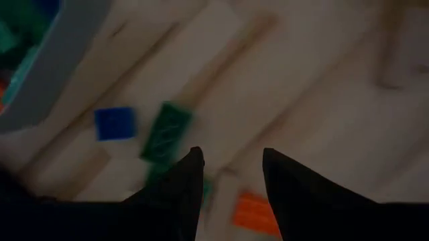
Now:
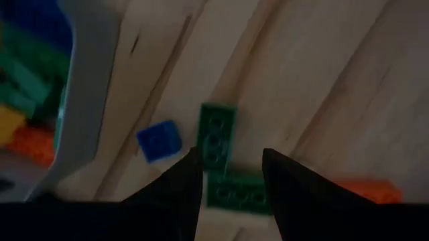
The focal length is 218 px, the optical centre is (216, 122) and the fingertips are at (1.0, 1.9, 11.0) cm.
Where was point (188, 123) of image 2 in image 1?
[146, 115]
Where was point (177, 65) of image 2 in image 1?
[152, 62]
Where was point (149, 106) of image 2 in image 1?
[113, 89]
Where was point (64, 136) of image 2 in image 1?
[19, 95]
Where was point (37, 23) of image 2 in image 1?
out of view
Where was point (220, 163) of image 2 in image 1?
[165, 156]
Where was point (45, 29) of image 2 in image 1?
out of view
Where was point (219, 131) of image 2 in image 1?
[173, 130]
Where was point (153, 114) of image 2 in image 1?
[116, 98]
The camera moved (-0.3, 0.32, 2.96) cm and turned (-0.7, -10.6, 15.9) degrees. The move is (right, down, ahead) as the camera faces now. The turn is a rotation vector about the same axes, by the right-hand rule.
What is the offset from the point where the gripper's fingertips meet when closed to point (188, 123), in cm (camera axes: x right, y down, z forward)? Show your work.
Same point in image 1: (146, 115)
Lens distortion: small
Without the rotation = (146, 115) rotated by (0.7, 10.6, -15.9) degrees = (188, 126)
Parallax in y = 126 - 123 = 3 px, too small to triangulate
Depth: about 21.7 cm
Right of the camera = (x - centre x) * depth / focal length = (188 - 216) * 21.7 / 218 = -2.8 cm
Down from the camera = (y - centre y) * depth / focal length = (123 - 122) * 21.7 / 218 = 0.1 cm
Offset = (right, down, depth) - fingertips = (-2.8, 0.1, 21.7) - (1.0, 1.9, 11.0) = (-3.8, -1.8, 10.7) cm
Would the fingertips close on that exact spot? no
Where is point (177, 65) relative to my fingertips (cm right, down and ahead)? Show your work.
Same point in image 1: (152, 62)
Lens distortion: small
Without the rotation = (152, 62) rotated by (0.7, 10.6, -15.9) degrees = (180, 75)
Parallax in y = 75 - 65 = 10 px
Pixels from centre = 75 - 122 = -47 px
Depth = (focal length * move down - pixels from centre * move ahead) / parallax = (218 * 0.32 - (-47) * 2.96) / 10 = (69.76 - (-139.12)) / 10 = 208.88 / 10 = 20.9 cm
Right of the camera = (x - centre x) * depth / focal length = (177 - 216) * 20.9 / 218 = -3.7 cm
Down from the camera = (y - centre y) * depth / focal length = (65 - 122) * 20.9 / 218 = -5.5 cm
Offset = (right, down, depth) - fingertips = (-3.7, -5.5, 20.9) - (1.0, 1.9, 11.0) = (-4.7, -7.4, 9.9) cm
Would the fingertips close on that exact spot? no
